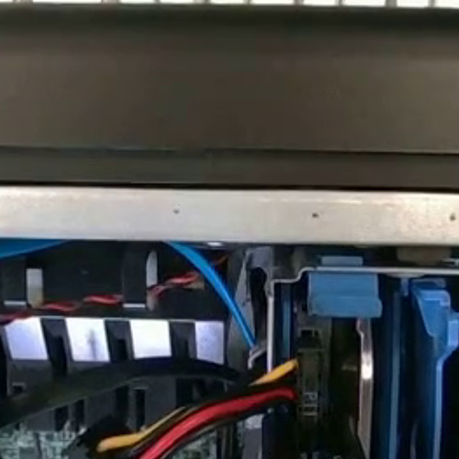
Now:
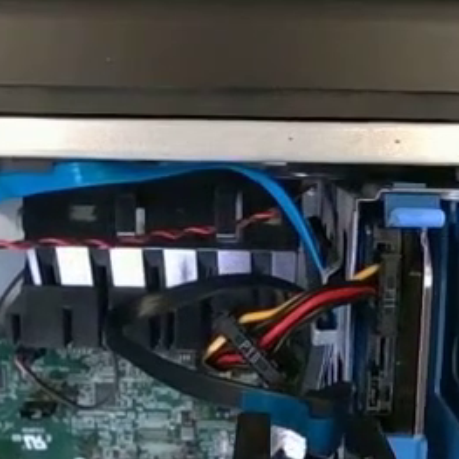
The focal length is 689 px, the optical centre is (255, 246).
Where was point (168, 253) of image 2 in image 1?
[71, 323]
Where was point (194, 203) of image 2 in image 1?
[100, 264]
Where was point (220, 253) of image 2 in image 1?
[133, 323]
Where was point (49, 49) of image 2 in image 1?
out of view
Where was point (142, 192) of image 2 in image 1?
[37, 252]
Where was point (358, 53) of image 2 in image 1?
[262, 101]
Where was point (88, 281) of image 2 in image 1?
out of view
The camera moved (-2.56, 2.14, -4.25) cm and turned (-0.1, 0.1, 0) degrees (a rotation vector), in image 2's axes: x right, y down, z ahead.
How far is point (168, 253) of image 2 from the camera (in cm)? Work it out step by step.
Match in image 1: (71, 323)
Lens distortion: small
Corrected for the turn = (71, 323) rotated by (0.1, -0.1, 0) degrees = (70, 322)
Shift in x = 70 - 168 = -98 px
Pixels from centre = 70 - 255 = -185 px
Depth = (focal length * move right - pixels from centre * move ahead) / shift = (689 * (-2.56) - (-185) * (-4.25)) / (-98) = (-1763.84 - 786.25) / (-98) = -2550.09 / (-98) = 26.0 cm
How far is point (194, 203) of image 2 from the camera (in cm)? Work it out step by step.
Match in image 1: (100, 264)
Lens distortion: small
Corrected for the turn = (100, 264) rotated by (0.1, -0.1, 0) degrees = (99, 263)
Shift in x = 99 - 194 = -95 px
Pixels from centre = 99 - 255 = -156 px
Depth = (focal length * move right - pixels from centre * move ahead) / shift = (689 * (-2.56) - (-156) * (-4.25)) / (-95) = (-1763.84 - 663) / (-95) = -2426.84 / (-95) = 25.5 cm
